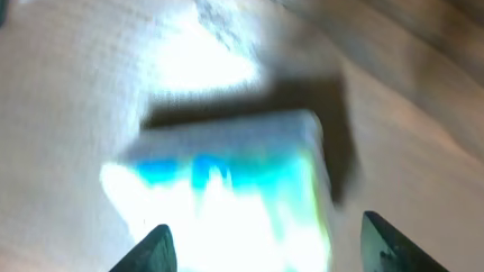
The three-part move needed to put the fingertips on the teal packet at (x=224, y=179) is 1.0 centimetres left, 0.5 centimetres up and 2.4 centimetres forward.
